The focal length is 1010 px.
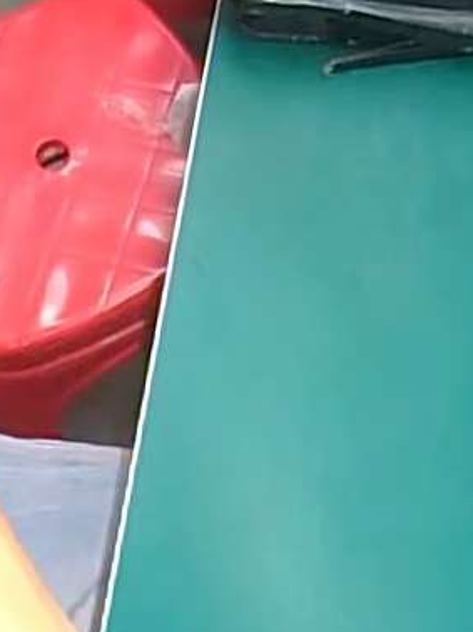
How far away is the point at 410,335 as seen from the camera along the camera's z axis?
431 mm

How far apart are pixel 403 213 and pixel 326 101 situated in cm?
5.9

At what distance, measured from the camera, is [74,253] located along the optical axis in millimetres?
727

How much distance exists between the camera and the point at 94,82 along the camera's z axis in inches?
29.47

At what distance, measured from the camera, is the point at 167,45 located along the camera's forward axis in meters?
0.774

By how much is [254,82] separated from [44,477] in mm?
246

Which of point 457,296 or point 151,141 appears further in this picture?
point 151,141

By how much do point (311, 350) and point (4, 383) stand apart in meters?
0.347

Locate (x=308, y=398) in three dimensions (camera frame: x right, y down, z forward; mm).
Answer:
(30, 34, 437)

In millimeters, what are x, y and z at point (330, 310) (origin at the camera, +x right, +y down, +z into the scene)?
(40, -3, 436)

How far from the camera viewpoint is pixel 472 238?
0.435 m

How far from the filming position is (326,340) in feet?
1.429

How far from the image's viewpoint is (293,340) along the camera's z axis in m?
0.438

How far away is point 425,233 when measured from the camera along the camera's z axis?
435 millimetres

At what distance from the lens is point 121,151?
0.748 meters

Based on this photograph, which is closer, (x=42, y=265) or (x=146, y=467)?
(x=146, y=467)

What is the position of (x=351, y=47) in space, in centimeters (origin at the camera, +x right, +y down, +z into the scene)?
(5.0, -11.6, 42.8)

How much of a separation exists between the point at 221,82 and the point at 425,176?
9.8cm

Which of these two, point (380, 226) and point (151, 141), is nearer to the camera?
point (380, 226)

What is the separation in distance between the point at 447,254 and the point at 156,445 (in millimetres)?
149

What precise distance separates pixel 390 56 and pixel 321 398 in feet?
0.495
